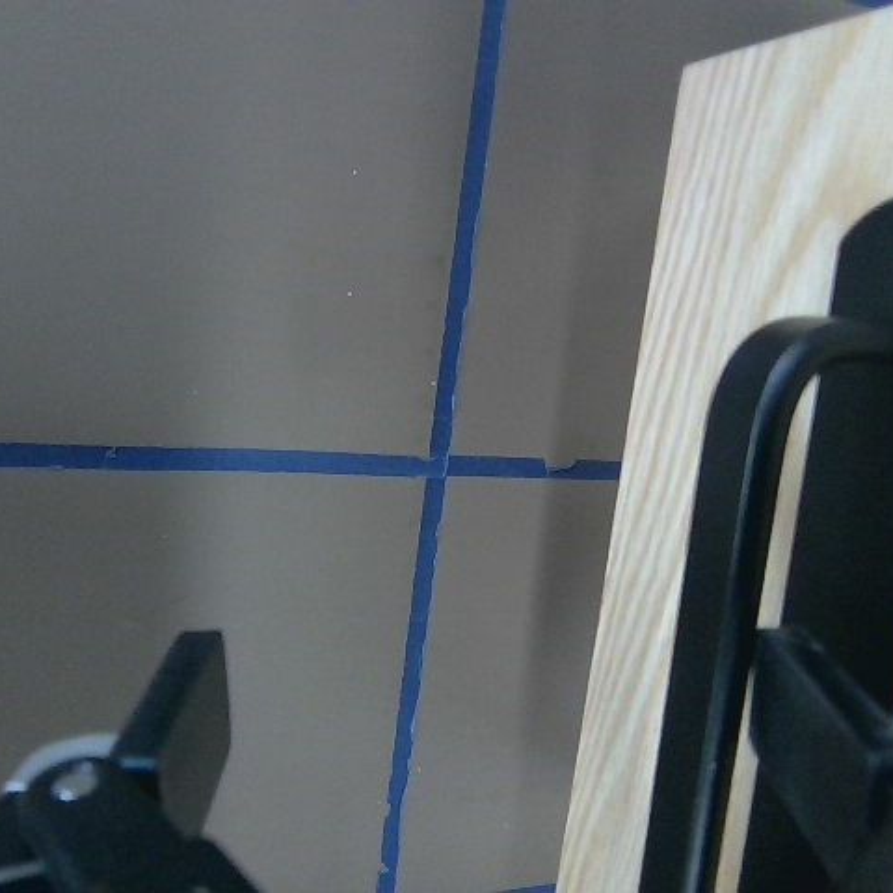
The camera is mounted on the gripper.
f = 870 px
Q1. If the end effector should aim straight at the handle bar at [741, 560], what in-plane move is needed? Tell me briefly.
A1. Just 1.5 inches right and 1.0 inches up.

